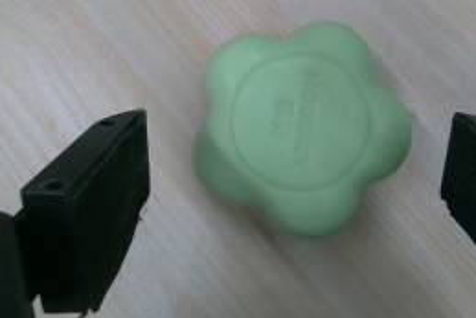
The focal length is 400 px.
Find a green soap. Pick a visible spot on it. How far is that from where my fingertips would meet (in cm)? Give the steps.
Where the fingertips would meet: pixel (288, 125), depth ≈ 11.2 cm
Green soap: pixel (304, 135), depth ≈ 11.1 cm
Forward = object depth - fingertip depth = 11.1 - 11.2 = -0.1 cm
Right of the fingertips ≈ 0.4 cm
Down from the fingertips ≈ 0.2 cm
Straight-line distance = √(forward² + right² + down²) = √((-0.1)² + 0.4² + 0.2²) = 0.5 cm
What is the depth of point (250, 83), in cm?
11.4
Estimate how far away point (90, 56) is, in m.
0.151
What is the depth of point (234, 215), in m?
0.142
